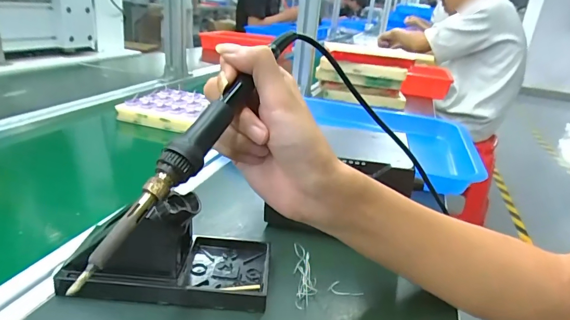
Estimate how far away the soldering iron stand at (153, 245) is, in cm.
31.2
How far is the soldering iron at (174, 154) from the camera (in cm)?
22.4
